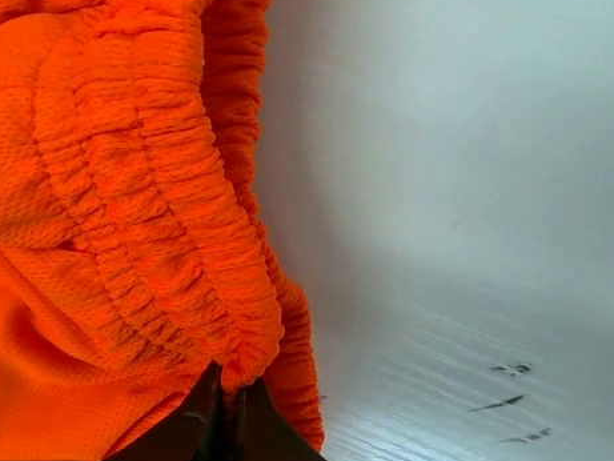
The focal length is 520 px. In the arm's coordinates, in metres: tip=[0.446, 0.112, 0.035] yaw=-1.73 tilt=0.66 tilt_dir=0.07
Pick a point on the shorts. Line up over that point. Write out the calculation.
Shorts: pixel (139, 205)
Spot straight below the gripper: (249, 351)
Error right in the picture ≈ -0.021 m
Error up in the picture ≈ 0.047 m
Picture right, in the arm's axes = (cos(yaw), sin(yaw)) = (cos(-1.73), sin(-1.73)) = (-0.159, -0.987)
Picture up, in the arm's axes = (-sin(yaw), cos(yaw)) = (0.987, -0.159)
Move = error right × picture right + error up × picture up = -0.021 × (-0.159, -0.987) + 0.047 × (0.987, -0.159) = (0.050, 0.013) m
New position = tip + move = (0.446, 0.112) + (0.050, 0.013) = (0.496, 0.125) m
Length of the move = √(0.050² + 0.013²) = 0.052 m
Lined up before moving (within 0.02 m)? 0.052 ≥ 0.02, so no
